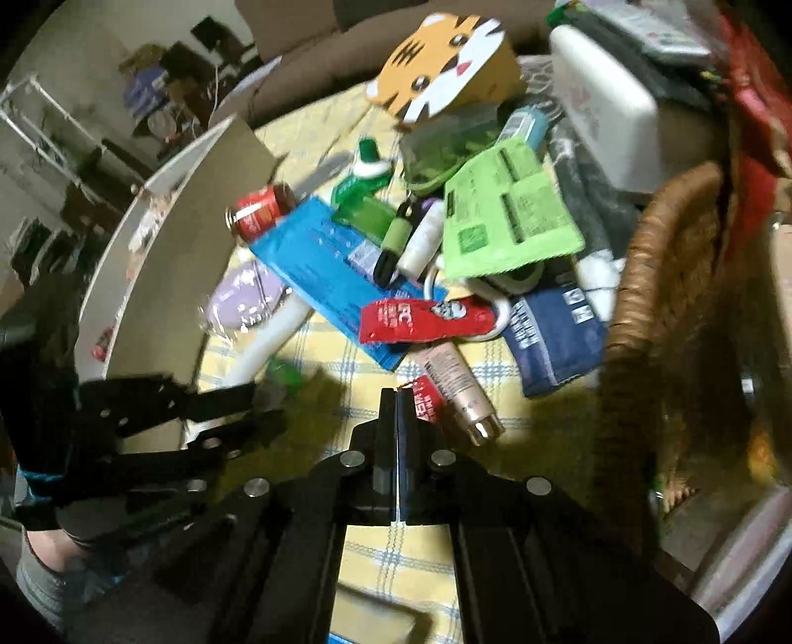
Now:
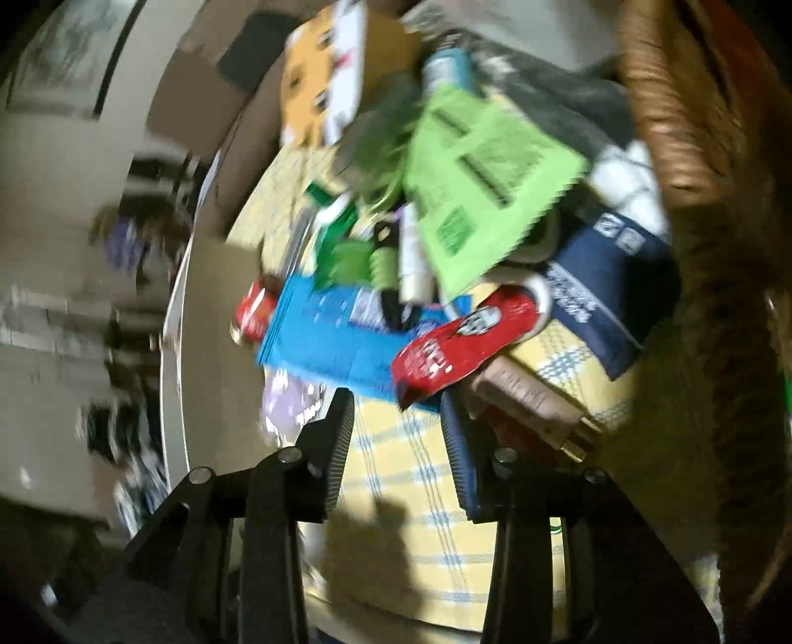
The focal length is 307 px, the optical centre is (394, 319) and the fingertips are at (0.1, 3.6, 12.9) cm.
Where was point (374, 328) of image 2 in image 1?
[363, 275]
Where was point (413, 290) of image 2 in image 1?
[409, 263]
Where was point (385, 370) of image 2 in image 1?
[356, 310]
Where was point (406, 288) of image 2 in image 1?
[404, 258]
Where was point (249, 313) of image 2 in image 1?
[250, 209]
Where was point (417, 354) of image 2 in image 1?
[390, 309]
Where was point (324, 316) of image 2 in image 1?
[327, 244]
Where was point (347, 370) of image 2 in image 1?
[324, 295]
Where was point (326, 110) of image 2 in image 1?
[418, 92]
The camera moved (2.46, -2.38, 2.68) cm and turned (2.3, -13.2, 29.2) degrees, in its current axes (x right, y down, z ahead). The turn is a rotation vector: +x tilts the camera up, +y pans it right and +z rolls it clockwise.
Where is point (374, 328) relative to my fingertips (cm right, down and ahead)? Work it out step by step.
Same point in image 1: (363, 275)
Lens distortion: small
With the camera's turn undone = (363, 275) rotated by (-2.3, 13.2, -29.2) degrees = (417, 290)
Parallax in x = 417 - 374 = 43 px
Pixels from centre = 417 - 394 = 23 px
Depth = (focal length * move right - pixels from centre * move ahead) / parallax = (307 * 2.46 - 23 * 2.68) / 43 = (755.22 - 61.64) / 43 = 693.58 / 43 = 16.1 cm
Right of the camera = (x - centre x) * depth / focal length = (374 - 394) * 16.1 / 307 = -1.0 cm
Down from the camera = (y - centre y) * depth / focal length = (328 - 319) * 16.1 / 307 = 0.5 cm
From the fingertips = (right, down, depth) - fingertips = (-1.0, 0.5, 16.1) - (0.1, 3.6, 12.9) = (-1.1, -3.1, 3.2) cm
Between the fingers? no
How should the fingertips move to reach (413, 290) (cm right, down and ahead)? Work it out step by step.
Same point in image 1: (409, 263)
Lens distortion: small
With the camera's turn undone = (409, 263) rotated by (-2.3, 13.2, -29.2) degrees = (451, 256)
Parallax in x = 451 - 413 = 38 px
Pixels from centre = 451 - 394 = 57 px
Depth = (focal length * move right - pixels from centre * move ahead) / parallax = (307 * 2.46 - 57 * 2.68) / 38 = (755.22 - 152.76) / 38 = 602.46 / 38 = 15.9 cm
Right of the camera = (x - centre x) * depth / focal length = (413 - 394) * 15.9 / 307 = 1.0 cm
Down from the camera = (y - centre y) * depth / focal length = (290 - 319) * 15.9 / 307 = -1.5 cm
From the fingertips = (right, down, depth) - fingertips = (1.0, -1.5, 15.9) - (0.1, 3.6, 12.9) = (0.9, -5.1, 3.0) cm
Between the fingers? no
